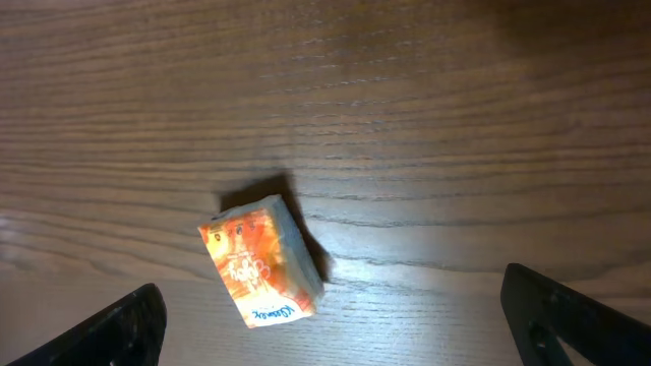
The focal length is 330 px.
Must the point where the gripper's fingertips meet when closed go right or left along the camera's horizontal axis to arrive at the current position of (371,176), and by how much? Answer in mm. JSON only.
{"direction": "right", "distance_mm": 29}

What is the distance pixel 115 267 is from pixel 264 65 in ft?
0.66

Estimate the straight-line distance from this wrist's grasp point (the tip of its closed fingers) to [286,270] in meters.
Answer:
0.10

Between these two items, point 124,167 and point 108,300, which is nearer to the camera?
point 124,167

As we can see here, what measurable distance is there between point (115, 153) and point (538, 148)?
26.0 cm

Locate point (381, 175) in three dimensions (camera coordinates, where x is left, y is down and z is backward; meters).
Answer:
(-0.034, -0.003, -0.190)

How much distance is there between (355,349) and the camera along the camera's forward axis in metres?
0.23

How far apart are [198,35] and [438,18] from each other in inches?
5.20

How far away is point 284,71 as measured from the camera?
18.5 cm

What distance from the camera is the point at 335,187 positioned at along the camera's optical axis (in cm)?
19.9

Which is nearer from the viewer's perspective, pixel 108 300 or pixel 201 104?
pixel 201 104

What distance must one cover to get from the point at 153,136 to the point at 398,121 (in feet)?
0.52

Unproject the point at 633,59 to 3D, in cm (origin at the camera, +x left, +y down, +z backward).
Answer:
(-14.1, -5.5, -14.9)

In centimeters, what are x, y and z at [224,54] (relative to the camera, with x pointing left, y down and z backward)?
(5.7, -7.3, -19.0)

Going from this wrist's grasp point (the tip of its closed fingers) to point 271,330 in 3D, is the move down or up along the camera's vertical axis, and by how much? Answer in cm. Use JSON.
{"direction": "down", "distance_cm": 7.5}

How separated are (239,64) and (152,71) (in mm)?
59

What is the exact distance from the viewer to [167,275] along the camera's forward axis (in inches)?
9.77

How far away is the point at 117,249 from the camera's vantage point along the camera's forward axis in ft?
0.83

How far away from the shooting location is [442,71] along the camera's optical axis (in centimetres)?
16.8

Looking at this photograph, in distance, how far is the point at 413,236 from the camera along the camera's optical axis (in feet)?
0.64

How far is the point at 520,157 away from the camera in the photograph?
0.17 m

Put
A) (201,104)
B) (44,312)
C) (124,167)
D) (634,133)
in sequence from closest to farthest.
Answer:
1. (634,133)
2. (201,104)
3. (124,167)
4. (44,312)

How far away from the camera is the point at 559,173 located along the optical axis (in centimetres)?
16.9

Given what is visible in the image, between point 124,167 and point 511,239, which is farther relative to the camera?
point 124,167

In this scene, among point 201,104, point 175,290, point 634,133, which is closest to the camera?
point 634,133

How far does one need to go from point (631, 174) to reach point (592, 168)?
17 millimetres

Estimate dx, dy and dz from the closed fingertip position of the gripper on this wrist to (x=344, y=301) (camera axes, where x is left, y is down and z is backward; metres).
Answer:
(-0.015, 0.046, -0.126)
